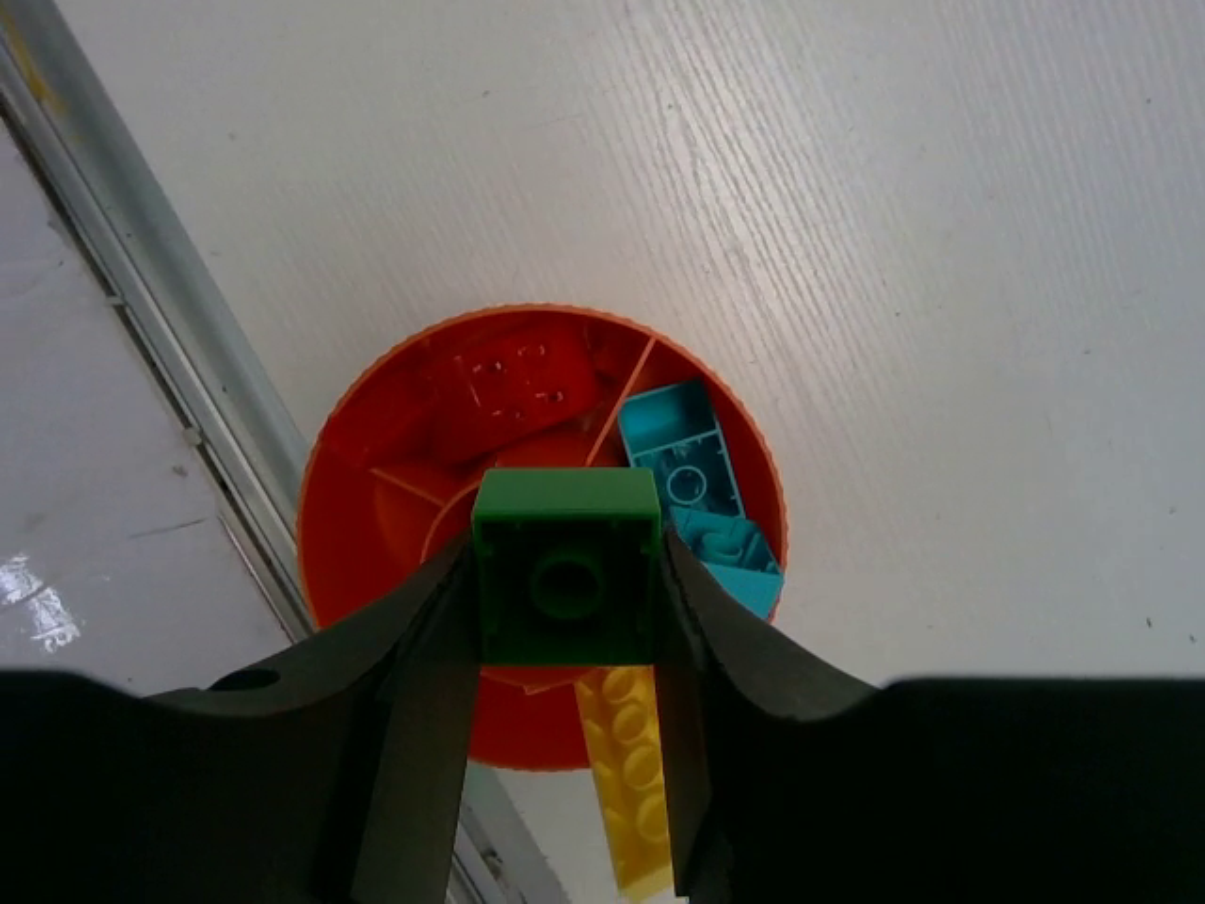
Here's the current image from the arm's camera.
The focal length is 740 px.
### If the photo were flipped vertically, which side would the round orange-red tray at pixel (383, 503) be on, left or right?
left

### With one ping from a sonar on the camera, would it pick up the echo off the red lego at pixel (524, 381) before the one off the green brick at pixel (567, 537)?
no

